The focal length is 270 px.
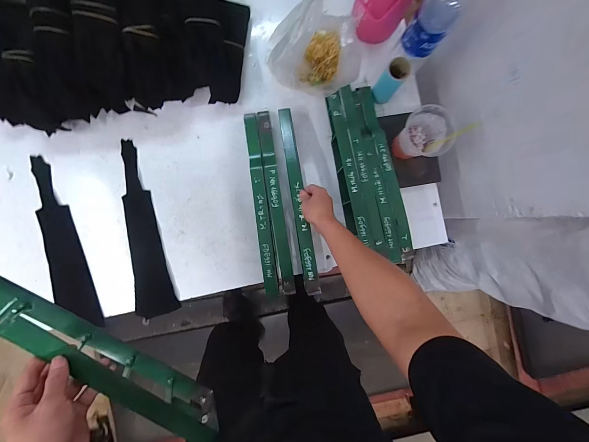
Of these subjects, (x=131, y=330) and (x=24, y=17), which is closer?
(x=24, y=17)

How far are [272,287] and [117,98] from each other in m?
0.587

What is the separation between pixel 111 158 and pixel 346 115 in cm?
62.7

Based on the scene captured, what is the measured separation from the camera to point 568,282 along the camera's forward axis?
70.1 centimetres

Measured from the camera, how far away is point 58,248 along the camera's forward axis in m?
0.712

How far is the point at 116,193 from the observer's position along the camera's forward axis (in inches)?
28.22

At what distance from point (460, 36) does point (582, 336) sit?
109.1 cm

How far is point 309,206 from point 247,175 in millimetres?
236

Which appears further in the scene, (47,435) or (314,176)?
(314,176)

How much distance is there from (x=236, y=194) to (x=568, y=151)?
29.01 inches

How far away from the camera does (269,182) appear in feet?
2.189

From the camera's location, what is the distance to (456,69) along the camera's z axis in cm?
72.9

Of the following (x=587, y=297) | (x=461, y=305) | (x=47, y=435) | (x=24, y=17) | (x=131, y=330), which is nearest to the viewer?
(x=47, y=435)

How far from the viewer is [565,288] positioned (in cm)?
71.2

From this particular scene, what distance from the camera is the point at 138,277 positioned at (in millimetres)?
725

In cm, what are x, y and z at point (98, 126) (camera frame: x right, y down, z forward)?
(-51.3, -24.9, 70.0)

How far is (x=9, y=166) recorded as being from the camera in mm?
687

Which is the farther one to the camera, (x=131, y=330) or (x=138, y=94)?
(x=131, y=330)

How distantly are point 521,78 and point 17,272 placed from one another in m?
1.297

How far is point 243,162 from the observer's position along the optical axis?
727 millimetres

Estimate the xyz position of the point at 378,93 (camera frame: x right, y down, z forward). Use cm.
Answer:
(22.5, -34.4, 71.8)

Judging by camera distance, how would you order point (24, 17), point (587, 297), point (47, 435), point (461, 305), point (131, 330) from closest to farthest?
point (47, 435) → point (24, 17) → point (587, 297) → point (131, 330) → point (461, 305)

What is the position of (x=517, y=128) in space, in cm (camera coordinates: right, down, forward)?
(51.7, -21.4, 62.0)
